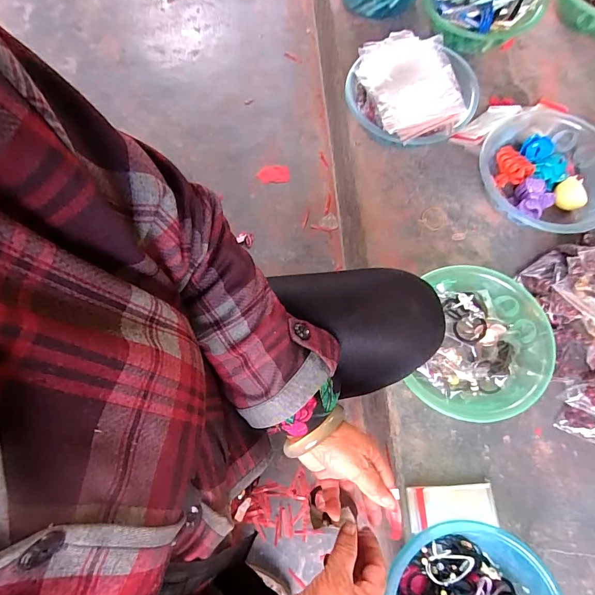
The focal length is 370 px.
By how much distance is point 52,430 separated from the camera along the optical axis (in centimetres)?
15.7

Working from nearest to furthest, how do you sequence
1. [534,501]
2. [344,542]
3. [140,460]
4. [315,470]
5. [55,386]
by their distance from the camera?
[55,386], [140,460], [344,542], [315,470], [534,501]

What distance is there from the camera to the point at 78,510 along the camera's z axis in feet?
0.521

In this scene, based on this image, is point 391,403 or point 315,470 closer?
point 315,470

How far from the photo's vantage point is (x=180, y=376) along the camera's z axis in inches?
8.89

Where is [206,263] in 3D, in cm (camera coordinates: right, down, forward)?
(-7.7, -2.5, 30.6)

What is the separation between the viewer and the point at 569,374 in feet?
1.979

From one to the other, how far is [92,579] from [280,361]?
211 mm

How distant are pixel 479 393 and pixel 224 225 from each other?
0.482 m

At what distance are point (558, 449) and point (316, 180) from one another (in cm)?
75.1

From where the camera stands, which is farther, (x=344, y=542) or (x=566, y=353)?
(x=566, y=353)

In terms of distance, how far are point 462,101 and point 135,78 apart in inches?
35.90

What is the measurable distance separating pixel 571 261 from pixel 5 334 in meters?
0.731

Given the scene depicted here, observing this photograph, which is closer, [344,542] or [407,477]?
[344,542]

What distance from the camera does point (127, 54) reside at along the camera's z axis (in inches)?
45.68

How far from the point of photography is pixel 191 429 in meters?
0.227

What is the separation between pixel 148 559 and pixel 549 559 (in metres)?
0.626

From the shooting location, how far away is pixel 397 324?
1.242 feet

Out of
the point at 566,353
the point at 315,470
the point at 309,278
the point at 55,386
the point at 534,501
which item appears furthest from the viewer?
the point at 566,353

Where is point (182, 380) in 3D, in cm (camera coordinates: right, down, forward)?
(-7.4, 5.4, 22.7)

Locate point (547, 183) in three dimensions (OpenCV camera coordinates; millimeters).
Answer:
(443, -197, 723)

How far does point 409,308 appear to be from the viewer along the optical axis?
1.245 ft

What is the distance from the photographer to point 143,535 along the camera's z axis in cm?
17.8
